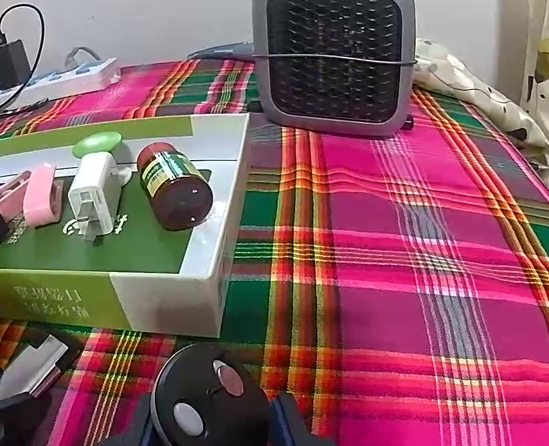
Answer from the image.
Let me know whether the spot at [86, 394] is farther from the camera than 20 centimetres. (yes/no)
no
Let me know whether the spot at [58, 264] is farther from the camera than 34 centimetres. (yes/no)
no
Let me know whether the spot at [211, 430] is farther from the camera than 5.1 centimetres. (yes/no)
yes
Let me know whether the spot at [8, 187] is farther from the camera than 60 centimetres. (yes/no)
no
